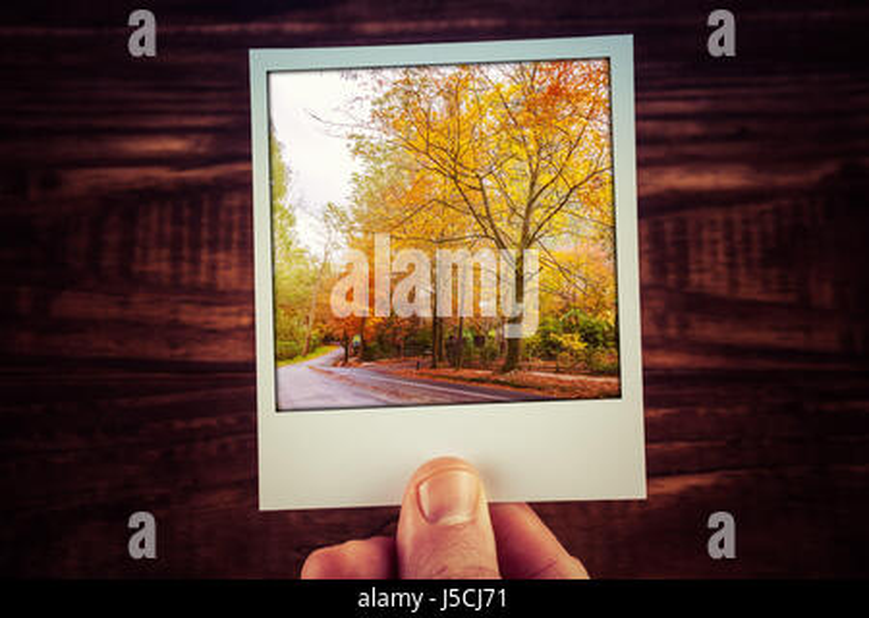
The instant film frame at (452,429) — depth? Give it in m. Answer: The instant film frame at (452,429) sits about 0.117 m away.
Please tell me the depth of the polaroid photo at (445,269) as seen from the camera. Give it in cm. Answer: I'd say 11.7 cm.
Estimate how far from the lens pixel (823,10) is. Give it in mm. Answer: About 121 mm.
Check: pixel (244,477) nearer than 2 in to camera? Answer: Nope.
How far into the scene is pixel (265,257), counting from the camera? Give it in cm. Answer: Estimated at 11.9 cm.
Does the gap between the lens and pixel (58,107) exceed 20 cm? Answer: Nope.
